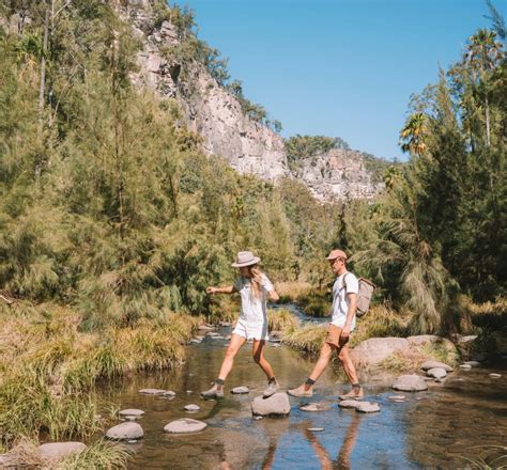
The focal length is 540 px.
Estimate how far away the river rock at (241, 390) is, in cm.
934.0
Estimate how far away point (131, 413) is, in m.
7.68
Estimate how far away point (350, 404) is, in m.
8.10
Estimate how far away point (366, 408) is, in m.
7.83
